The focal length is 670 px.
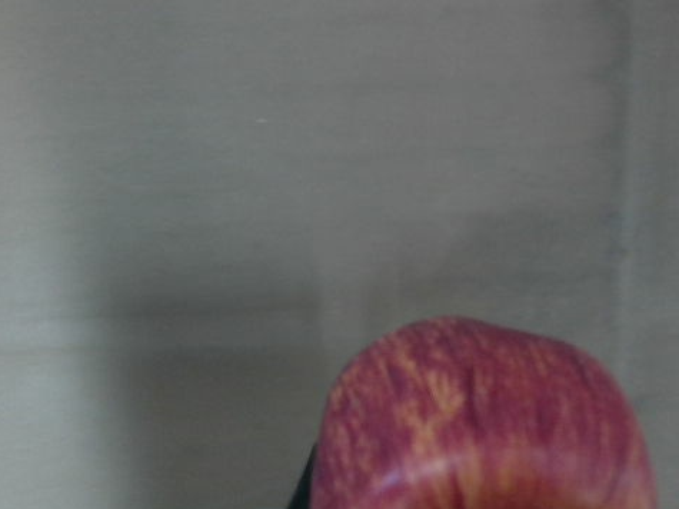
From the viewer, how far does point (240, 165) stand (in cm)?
20.2

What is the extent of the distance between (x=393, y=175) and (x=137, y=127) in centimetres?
7.6

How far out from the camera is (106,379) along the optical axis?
21.8 centimetres

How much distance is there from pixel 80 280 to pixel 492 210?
128 millimetres

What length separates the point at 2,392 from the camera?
0.22 metres

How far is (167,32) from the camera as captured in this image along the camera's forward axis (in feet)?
0.64

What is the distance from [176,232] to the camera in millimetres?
207

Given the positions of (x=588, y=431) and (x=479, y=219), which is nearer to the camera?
(x=588, y=431)

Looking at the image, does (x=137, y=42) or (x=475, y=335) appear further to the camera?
(x=137, y=42)

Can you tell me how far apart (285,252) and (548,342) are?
101 mm

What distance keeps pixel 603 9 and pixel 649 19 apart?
1.4cm

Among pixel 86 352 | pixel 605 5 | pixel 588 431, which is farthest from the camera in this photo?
pixel 86 352

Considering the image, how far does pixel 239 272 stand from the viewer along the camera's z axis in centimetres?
20.9

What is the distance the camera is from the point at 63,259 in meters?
0.21

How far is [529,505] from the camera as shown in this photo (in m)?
0.10

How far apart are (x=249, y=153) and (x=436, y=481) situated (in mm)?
127

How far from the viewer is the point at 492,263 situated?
204 mm

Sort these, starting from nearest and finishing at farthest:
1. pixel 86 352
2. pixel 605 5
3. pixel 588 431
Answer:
pixel 588 431 → pixel 605 5 → pixel 86 352

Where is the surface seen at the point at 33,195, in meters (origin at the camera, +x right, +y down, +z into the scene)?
(-0.091, -0.018, 0.208)

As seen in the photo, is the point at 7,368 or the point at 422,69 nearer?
the point at 422,69

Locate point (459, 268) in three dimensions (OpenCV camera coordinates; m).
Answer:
(0.037, 0.004, 0.205)

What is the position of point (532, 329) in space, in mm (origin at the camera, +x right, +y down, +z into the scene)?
(61, 24, 207)

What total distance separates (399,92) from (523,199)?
0.05 meters
